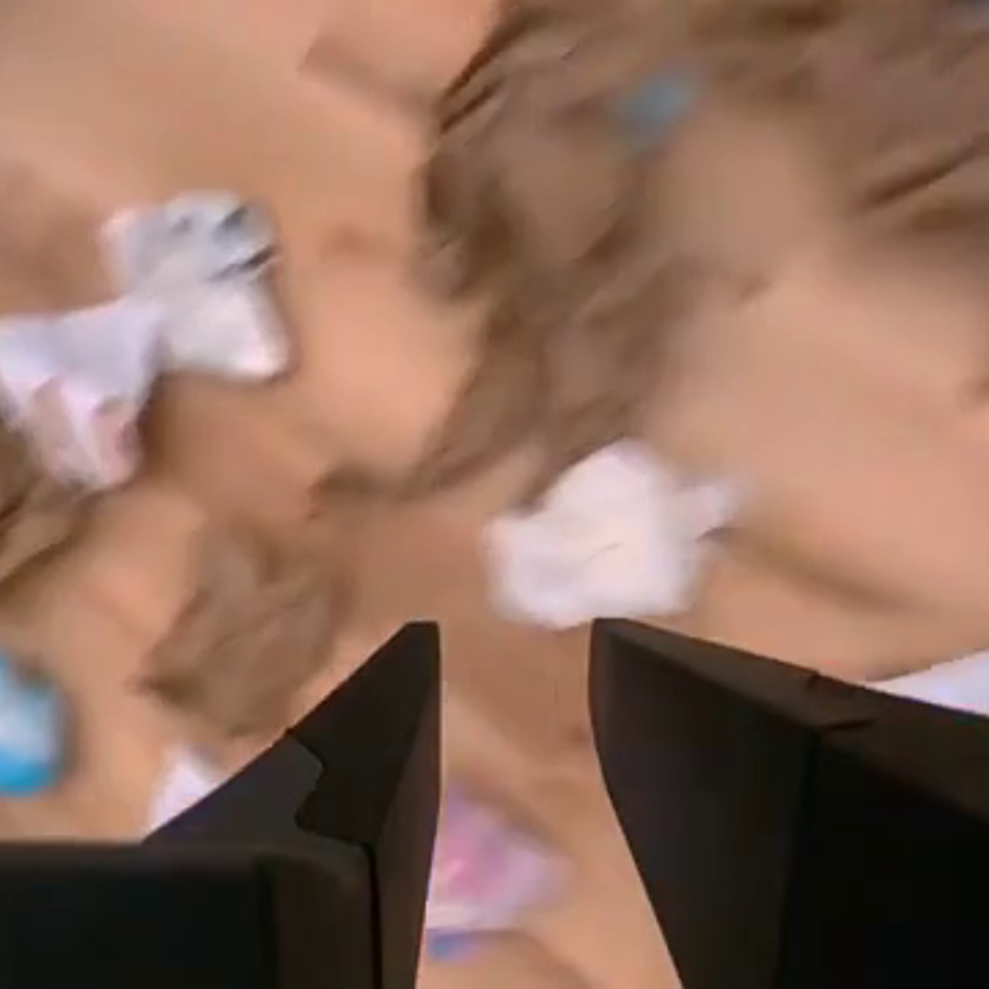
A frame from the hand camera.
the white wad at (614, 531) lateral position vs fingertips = right 4.9cm
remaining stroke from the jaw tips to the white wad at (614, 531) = 17.3cm
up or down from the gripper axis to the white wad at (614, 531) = down
